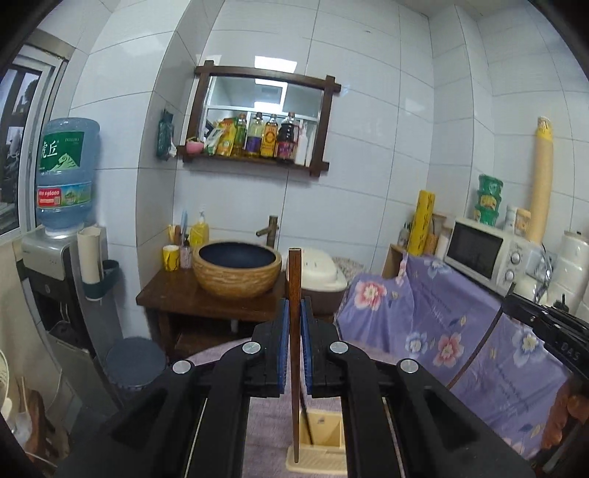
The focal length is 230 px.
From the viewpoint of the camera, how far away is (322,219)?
122.5 cm

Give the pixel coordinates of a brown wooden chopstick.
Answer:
(294,353)

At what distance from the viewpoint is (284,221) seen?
1.20 metres

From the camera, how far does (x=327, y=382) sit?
0.07m

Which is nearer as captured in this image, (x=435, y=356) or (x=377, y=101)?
(x=435, y=356)

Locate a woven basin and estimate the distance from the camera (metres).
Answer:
(237, 272), 0.773 metres

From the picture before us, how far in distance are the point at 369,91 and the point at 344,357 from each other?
140.4 cm

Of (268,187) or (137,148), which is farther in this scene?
(268,187)

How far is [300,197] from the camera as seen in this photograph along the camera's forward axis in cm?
116.9

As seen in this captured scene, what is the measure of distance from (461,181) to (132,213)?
155.9 cm

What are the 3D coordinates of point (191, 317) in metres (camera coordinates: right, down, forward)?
(-0.530, 0.360, 1.027)

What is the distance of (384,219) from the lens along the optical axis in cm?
128.3

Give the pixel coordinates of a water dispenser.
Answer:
(64, 239)

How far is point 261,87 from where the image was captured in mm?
962

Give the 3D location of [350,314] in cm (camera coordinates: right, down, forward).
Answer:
(22.0, 26.7, 85.3)

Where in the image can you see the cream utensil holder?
[320, 447]

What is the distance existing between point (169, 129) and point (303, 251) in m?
0.78

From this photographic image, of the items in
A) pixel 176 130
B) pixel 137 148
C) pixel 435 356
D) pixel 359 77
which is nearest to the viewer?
pixel 137 148

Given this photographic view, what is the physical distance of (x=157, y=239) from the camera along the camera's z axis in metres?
0.91

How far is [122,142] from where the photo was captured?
585 millimetres

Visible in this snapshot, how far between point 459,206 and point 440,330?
669mm
